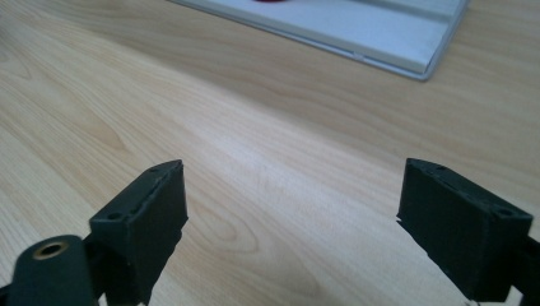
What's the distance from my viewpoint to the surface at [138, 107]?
The camera is 22.0 cm from the surface at [138, 107].

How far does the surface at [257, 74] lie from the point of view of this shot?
24.0 cm from the camera.

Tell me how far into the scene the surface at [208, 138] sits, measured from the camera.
Depth: 19.7 cm.

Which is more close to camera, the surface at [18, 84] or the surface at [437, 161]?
Should be the surface at [437, 161].

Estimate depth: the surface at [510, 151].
Roughly 18.1 cm from the viewpoint.

